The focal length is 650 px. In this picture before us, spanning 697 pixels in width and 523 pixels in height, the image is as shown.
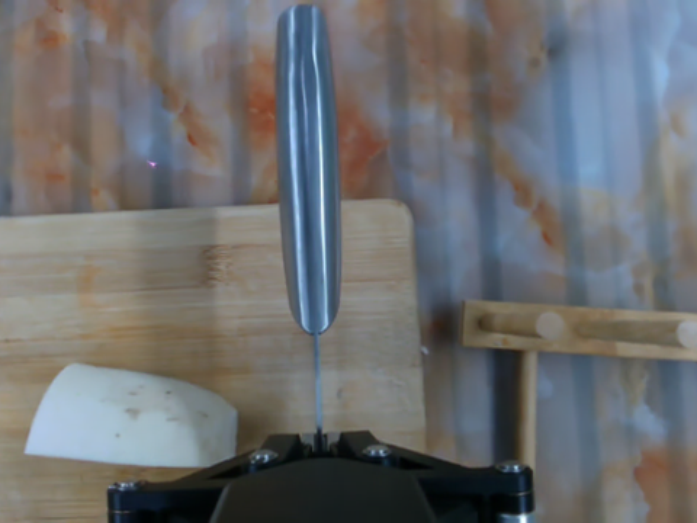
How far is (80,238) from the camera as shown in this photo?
30.7 cm

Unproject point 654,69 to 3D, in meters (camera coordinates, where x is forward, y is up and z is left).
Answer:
(0.331, 0.095, -0.151)

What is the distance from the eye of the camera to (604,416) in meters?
0.312

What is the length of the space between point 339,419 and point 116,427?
9.6 centimetres

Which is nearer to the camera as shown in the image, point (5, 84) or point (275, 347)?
point (275, 347)

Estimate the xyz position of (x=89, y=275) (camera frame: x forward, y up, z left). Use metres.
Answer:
(0.304, -0.006, 0.122)

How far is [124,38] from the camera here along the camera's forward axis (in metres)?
0.335

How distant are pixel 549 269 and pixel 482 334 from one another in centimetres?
5.0

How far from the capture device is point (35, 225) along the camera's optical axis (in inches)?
12.11

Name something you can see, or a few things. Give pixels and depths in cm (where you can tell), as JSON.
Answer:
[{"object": "wooden cutting board", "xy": [31, 291], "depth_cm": 30.4}, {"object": "steel handle", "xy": [305, 175]}, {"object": "white radish", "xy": [132, 417], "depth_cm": 26.7}, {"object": "wooden rack", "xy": [626, 331], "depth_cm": 30.2}]

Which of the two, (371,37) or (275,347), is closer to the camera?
(275,347)

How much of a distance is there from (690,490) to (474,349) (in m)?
0.117

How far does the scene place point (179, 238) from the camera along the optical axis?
0.307 meters

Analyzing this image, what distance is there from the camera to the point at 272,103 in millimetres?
331

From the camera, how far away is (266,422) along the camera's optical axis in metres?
0.296

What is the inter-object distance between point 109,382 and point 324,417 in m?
0.095

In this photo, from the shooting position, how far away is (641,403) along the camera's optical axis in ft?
1.027
